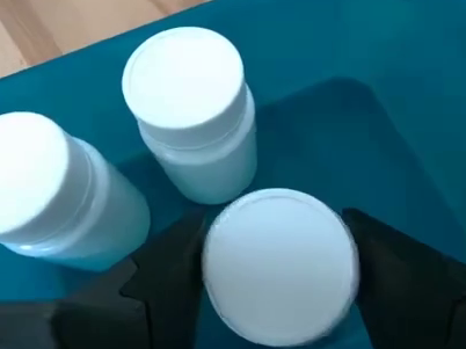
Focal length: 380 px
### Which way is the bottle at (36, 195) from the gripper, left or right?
left

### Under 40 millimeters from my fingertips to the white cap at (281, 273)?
yep

